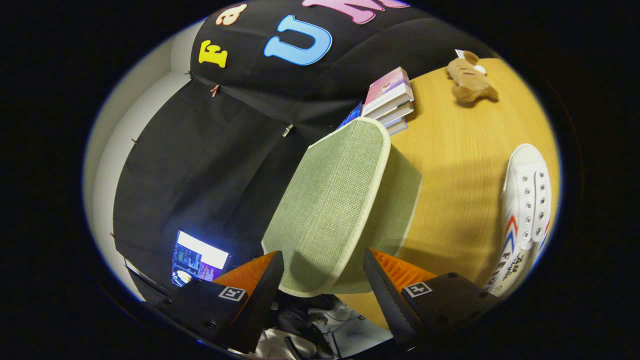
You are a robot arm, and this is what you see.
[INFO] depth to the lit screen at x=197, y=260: 64.9 centimeters
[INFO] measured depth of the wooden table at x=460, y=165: 20.8 centimeters
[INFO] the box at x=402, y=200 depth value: 23.7 centimeters
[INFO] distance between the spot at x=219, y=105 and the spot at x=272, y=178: 76.8 centimeters
